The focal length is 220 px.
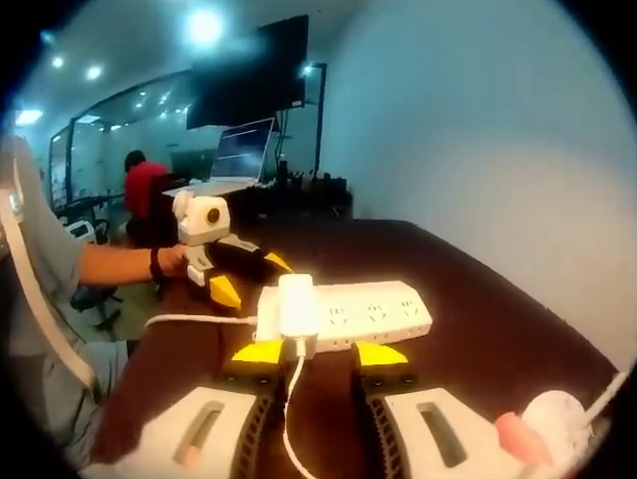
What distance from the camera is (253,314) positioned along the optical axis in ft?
0.84

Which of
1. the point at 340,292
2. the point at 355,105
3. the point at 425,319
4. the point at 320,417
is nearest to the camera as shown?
the point at 320,417

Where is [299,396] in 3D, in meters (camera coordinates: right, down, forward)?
(-0.017, 0.137, 0.153)

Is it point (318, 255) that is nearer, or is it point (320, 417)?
point (320, 417)

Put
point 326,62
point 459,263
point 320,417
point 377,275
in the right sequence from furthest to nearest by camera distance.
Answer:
point 326,62
point 459,263
point 377,275
point 320,417

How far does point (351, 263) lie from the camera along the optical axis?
0.42 meters

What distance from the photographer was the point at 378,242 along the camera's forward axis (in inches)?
22.07

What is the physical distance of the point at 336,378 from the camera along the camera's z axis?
0.17m

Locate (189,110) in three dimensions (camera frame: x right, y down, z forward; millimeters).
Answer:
(-597, -604, 740)

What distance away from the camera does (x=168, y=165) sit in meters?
2.23

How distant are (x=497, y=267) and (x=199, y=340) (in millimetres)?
625

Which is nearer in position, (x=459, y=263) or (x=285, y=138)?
(x=459, y=263)

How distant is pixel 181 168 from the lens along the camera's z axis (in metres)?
2.26

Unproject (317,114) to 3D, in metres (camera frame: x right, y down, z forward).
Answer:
(-0.015, -1.513, 2.301)

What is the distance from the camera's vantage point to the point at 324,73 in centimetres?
209.1

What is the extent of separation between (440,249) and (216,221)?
21.42 inches

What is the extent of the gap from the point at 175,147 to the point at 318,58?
2142 millimetres

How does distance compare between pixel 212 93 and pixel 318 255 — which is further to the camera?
pixel 212 93

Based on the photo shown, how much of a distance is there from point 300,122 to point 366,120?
1479 mm

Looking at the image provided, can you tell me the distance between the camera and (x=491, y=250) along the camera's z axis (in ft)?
1.41

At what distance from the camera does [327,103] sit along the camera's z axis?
203.9 cm

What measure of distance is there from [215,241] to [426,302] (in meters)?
0.34

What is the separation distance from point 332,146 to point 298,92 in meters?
1.44
